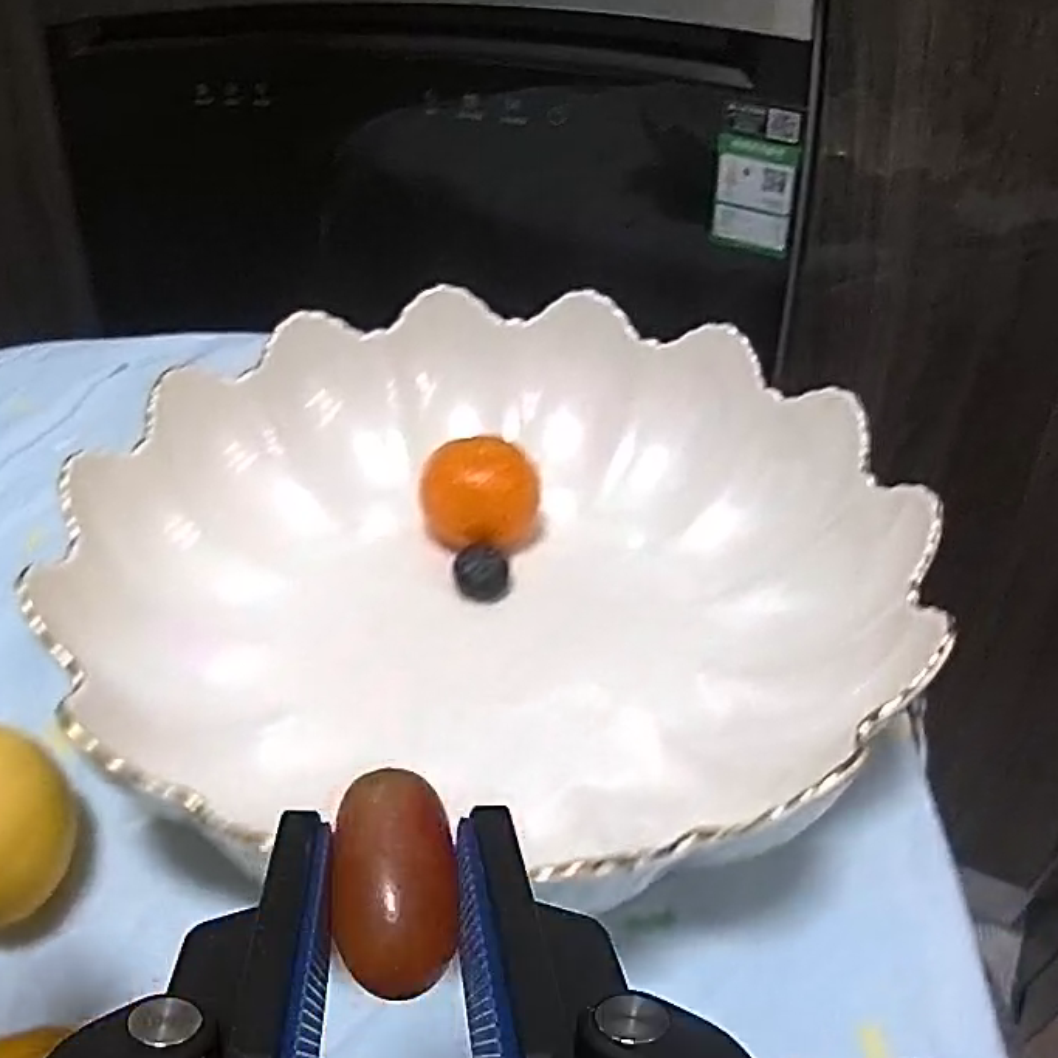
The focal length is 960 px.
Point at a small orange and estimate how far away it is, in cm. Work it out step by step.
Location: (480, 491)
Edge pixels: (420, 493), (539, 493)
Apparent size = 539 − 420 = 119 px
Real size ≈ 4.4 cm
Depth = focal length × real size / apparent size = 960 × 4.4 / 119 = 35.5 cm
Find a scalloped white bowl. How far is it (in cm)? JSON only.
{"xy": [222, 513], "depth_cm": 36.1}
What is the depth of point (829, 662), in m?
0.274
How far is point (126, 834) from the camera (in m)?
0.281
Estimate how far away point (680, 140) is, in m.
0.467
